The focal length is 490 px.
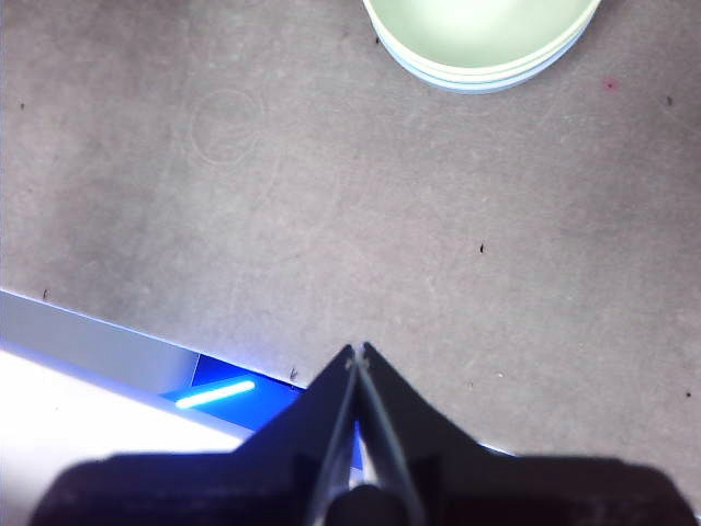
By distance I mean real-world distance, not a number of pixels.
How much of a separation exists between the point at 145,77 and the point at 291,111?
0.13m

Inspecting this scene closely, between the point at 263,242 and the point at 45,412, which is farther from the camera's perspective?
the point at 45,412

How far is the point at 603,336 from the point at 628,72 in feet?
0.57

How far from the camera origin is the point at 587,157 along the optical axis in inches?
12.79

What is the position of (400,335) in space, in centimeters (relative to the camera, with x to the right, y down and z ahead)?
(3.6, 5.2, 35.1)

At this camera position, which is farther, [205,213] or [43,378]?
[43,378]

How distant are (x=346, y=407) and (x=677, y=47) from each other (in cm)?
34.2

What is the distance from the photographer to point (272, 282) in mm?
373

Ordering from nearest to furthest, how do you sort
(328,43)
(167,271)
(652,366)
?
1. (652,366)
2. (328,43)
3. (167,271)

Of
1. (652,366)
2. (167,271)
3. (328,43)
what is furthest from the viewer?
(167,271)

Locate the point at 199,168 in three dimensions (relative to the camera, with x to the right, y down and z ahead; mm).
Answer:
(-117, -74, 386)

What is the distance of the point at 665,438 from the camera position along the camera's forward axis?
0.31 metres

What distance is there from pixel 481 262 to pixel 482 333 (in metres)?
0.05

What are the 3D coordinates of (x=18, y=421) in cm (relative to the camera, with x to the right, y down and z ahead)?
(-27.7, 13.2, 41.8)

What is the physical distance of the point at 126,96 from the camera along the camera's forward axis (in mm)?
401

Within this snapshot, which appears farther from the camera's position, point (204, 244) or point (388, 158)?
point (204, 244)

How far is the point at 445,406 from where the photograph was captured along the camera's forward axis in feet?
1.13

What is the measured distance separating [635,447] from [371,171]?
0.833 ft

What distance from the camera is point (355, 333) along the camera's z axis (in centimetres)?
35.9

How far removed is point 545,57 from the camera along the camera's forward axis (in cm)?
27.0

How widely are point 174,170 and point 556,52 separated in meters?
0.28

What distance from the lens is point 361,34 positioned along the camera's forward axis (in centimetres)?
36.0

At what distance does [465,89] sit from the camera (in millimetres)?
305
